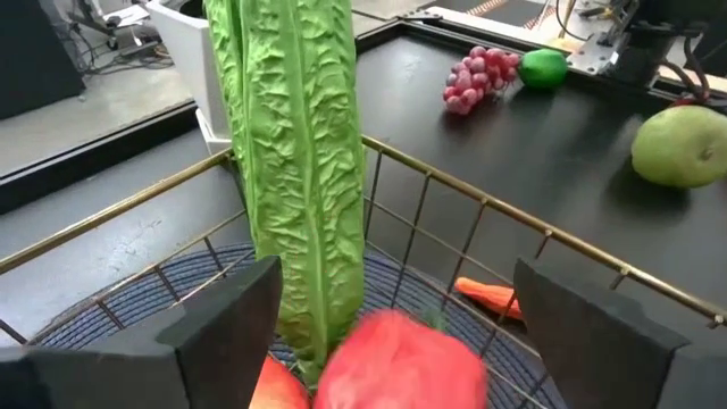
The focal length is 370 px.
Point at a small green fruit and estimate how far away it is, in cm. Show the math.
Location: (679, 142)
Edge pixels: (679, 107), (679, 186)
Span in pixels = 186 - 107 = 79 px
Physical span: about 7.1 cm
Distance = focal length * physical span / span in pixels = 370 * 7.1 / 79 = 33.3 cm
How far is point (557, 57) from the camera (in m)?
0.47
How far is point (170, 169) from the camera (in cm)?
36.5
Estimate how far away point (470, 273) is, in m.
0.28
